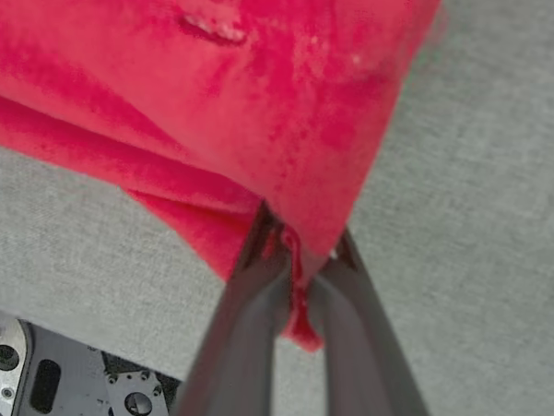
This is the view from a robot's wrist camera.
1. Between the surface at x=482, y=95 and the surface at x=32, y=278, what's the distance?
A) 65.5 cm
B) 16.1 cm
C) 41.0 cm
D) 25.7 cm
B
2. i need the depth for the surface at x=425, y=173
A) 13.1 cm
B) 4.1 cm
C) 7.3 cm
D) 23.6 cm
A
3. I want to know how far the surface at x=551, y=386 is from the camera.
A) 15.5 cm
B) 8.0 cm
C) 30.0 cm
A
